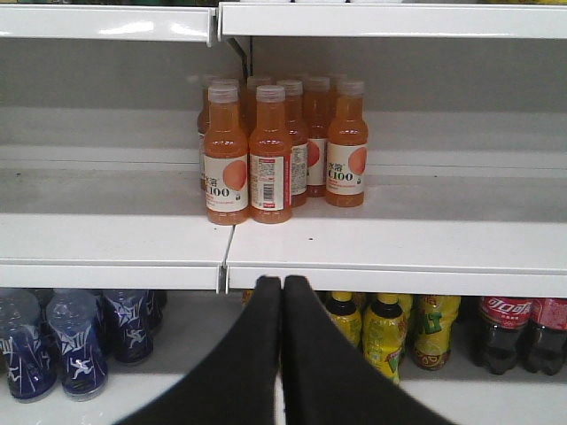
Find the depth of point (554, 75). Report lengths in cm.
78.1
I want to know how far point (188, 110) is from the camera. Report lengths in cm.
82.3
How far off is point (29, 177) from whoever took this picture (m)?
0.812
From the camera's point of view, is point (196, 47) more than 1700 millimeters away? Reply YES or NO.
NO.
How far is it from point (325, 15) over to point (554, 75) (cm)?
56.6
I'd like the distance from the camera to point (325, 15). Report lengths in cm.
42.6
